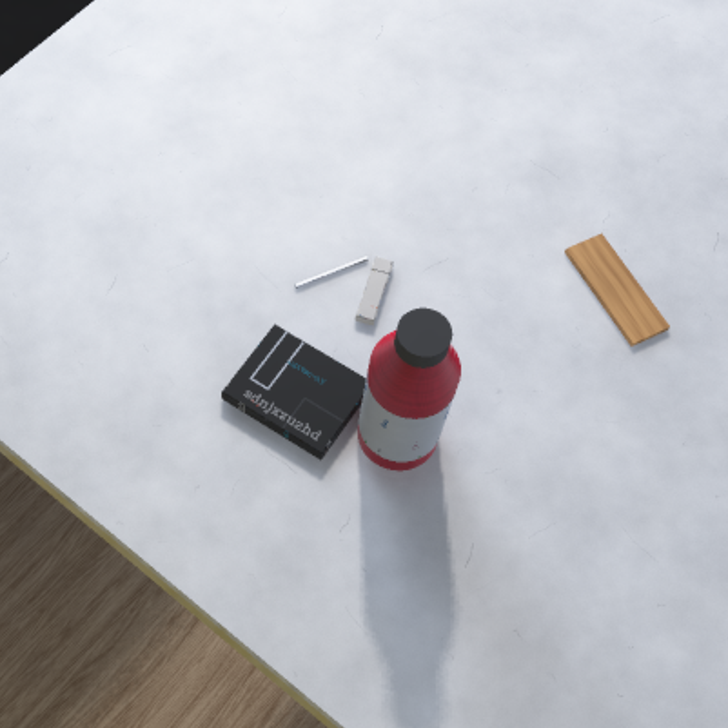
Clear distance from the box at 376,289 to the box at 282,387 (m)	0.038
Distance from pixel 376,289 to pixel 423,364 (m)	0.168
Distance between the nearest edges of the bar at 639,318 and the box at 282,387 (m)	0.175
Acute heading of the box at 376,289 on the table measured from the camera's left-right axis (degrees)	74
